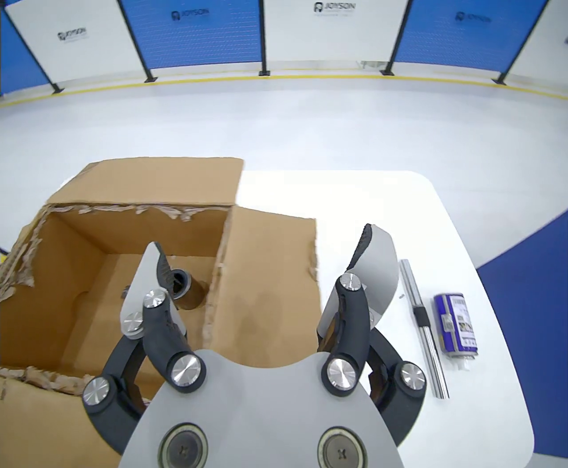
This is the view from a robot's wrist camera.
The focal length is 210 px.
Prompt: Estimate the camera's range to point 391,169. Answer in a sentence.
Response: It's about 1.49 meters away.

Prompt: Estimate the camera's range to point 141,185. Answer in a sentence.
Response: It's about 0.33 meters away.

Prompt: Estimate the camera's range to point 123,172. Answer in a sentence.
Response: It's about 0.35 meters away.

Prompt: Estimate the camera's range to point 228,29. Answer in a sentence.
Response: It's about 2.10 meters away.

